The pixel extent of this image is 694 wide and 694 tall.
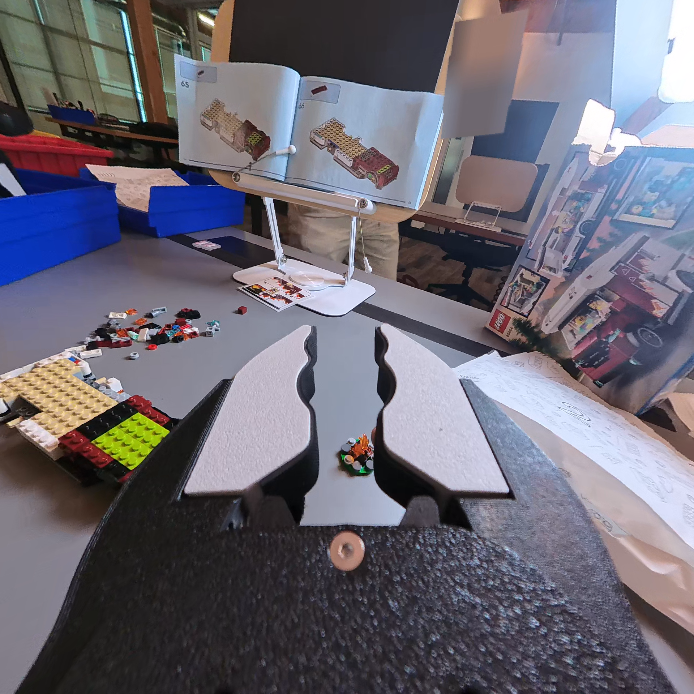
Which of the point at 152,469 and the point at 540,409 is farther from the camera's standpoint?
the point at 540,409

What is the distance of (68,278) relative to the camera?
16.70 inches

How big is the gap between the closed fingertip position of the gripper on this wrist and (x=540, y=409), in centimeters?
21.2

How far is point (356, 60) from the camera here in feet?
1.180

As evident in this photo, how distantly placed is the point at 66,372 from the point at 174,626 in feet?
0.984

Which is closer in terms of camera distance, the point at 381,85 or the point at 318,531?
the point at 318,531

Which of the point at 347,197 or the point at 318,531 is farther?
the point at 347,197

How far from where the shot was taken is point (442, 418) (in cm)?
8.0

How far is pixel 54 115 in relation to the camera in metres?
2.757

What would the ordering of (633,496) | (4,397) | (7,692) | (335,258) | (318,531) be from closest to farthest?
(318,531), (7,692), (633,496), (4,397), (335,258)

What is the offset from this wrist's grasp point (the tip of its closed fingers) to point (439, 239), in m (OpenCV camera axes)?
(0.553, -0.635, 1.597)

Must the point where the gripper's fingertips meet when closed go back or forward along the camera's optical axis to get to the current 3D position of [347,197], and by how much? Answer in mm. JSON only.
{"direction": "forward", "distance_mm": 240}

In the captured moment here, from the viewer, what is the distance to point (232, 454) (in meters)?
0.070

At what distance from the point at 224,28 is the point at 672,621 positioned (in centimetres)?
72.8

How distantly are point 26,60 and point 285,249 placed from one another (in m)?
6.570

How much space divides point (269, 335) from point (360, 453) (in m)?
0.207

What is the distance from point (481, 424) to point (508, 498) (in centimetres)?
2.0

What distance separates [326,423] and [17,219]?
484 mm

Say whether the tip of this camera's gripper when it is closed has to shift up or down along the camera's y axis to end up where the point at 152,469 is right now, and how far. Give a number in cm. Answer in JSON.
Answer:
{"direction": "down", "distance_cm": 3.6}

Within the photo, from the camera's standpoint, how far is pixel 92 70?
4.492 meters

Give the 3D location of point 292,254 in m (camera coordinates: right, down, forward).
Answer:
(-0.125, -0.215, 0.674)

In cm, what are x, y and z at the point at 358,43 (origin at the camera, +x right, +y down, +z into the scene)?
(1.4, -37.1, 35.6)

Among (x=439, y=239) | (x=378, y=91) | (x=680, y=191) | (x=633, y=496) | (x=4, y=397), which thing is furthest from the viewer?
(x=439, y=239)

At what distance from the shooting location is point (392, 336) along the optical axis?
117 millimetres

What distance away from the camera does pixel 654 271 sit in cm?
30.5

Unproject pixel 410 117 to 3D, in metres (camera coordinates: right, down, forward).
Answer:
(0.078, -0.280, 0.355)

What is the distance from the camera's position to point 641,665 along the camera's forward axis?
0.041 m
